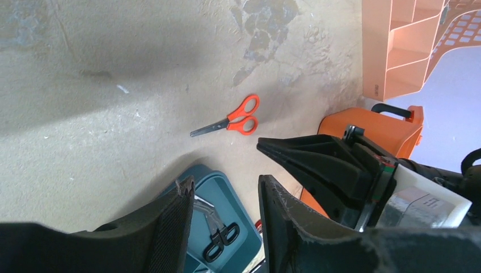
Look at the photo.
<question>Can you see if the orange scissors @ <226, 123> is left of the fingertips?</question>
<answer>yes</answer>
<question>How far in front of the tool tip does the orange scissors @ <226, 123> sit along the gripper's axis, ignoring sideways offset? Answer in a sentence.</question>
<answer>Along where the gripper points, the separation between its tips and the orange scissors @ <226, 123> is 104 millimetres.</answer>
